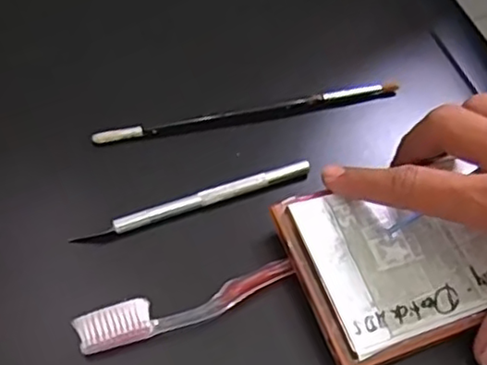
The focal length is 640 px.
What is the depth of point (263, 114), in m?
0.384
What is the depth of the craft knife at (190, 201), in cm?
35.6
